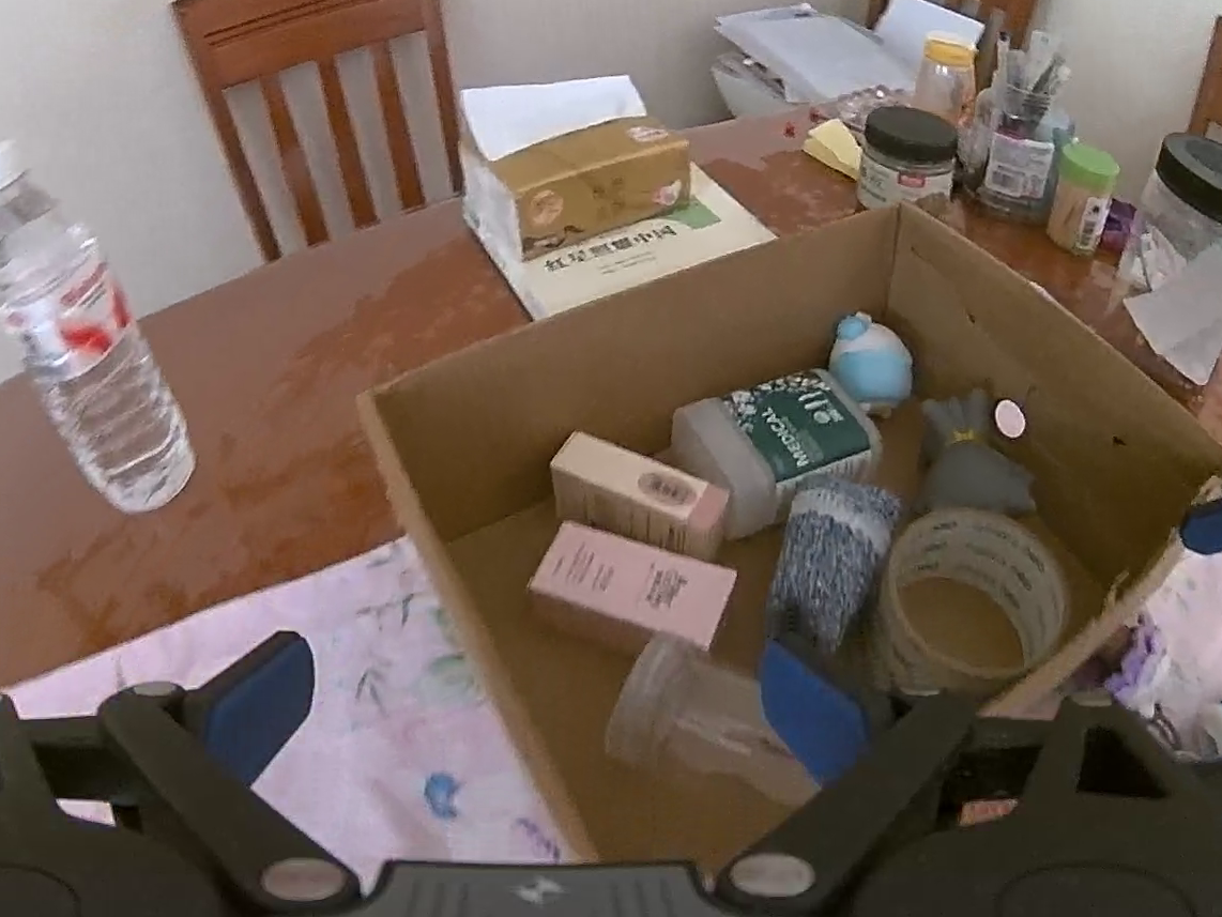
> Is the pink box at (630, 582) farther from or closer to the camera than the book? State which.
Closer
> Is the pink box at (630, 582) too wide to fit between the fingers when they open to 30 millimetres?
Yes
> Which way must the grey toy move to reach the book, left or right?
Left
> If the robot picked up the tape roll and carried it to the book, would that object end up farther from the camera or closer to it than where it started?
Farther
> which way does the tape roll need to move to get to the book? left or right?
Left
